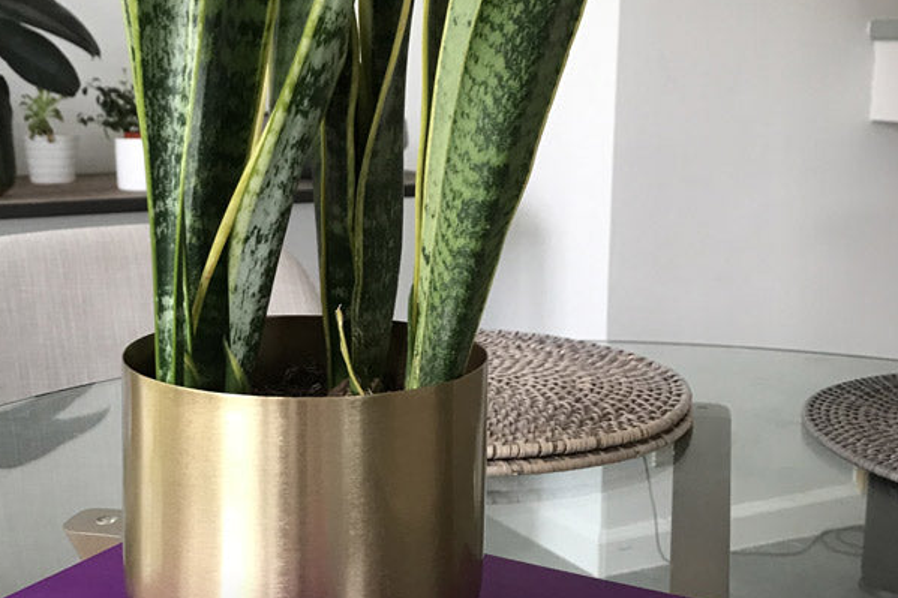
distance camera to the green leaf at pixel column 291, row 137 - 84 cm.
